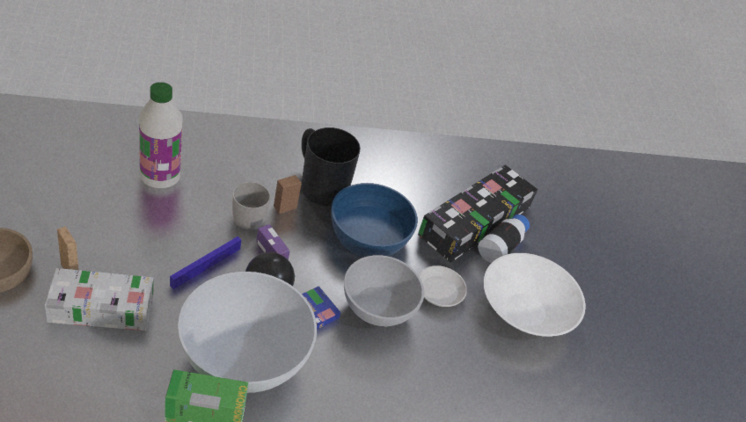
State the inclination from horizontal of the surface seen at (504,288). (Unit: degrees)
39
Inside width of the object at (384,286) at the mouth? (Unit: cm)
10.3
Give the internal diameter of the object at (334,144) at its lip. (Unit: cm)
7.7
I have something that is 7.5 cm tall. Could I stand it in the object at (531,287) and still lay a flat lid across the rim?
no
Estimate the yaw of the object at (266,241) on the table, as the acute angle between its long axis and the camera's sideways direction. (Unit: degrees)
54
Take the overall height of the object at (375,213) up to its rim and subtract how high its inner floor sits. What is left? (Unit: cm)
3.7
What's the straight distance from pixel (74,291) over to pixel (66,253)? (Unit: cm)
5.4
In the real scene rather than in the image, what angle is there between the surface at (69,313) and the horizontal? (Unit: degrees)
90
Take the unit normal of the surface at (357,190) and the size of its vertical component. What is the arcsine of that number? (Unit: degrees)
11
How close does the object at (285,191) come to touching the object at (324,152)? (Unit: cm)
2.3
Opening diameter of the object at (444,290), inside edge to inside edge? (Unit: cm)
7.0
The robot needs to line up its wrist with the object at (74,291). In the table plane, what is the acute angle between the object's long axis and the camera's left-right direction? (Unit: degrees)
2
